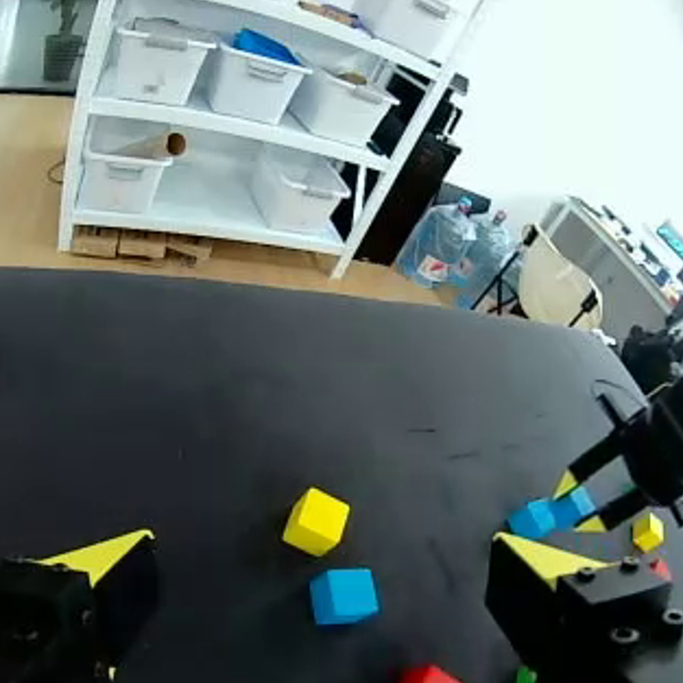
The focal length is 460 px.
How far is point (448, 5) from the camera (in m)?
1.070
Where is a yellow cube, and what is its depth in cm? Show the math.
Pixel: (313, 531)
Edges: (304, 551), (330, 495)
Size in the image = √((330 − 304)² + (551 − 495)²) = 62 px
Real size ≈ 4.0 cm
Distance from the camera = focal length × real size ÷ size in the image = 460 × 4.0 ÷ 62 = 29.7 cm
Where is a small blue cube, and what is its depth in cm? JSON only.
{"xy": [341, 592], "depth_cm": 25.0}
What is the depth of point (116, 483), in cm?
26.7
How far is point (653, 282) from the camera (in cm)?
196.2
